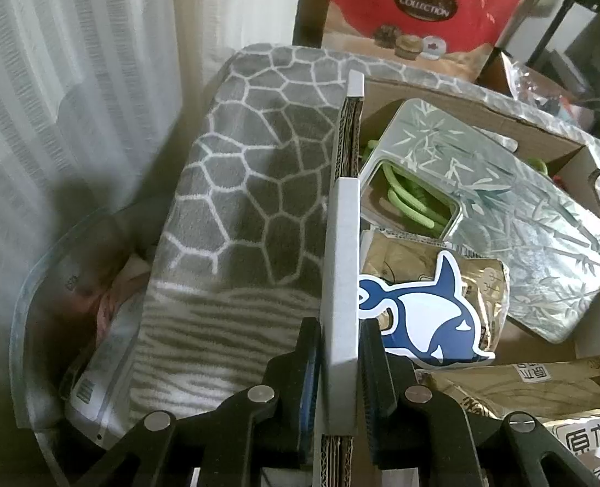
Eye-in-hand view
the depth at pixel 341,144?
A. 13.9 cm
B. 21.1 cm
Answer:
A.
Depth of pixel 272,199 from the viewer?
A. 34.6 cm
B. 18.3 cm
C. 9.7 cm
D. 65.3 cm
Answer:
B.
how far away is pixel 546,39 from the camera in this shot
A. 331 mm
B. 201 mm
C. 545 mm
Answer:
C.
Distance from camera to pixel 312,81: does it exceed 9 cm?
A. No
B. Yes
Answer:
B.
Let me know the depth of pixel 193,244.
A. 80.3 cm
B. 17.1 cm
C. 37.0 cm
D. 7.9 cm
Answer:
B.
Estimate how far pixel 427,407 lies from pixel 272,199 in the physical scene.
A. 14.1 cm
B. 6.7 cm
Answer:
A.
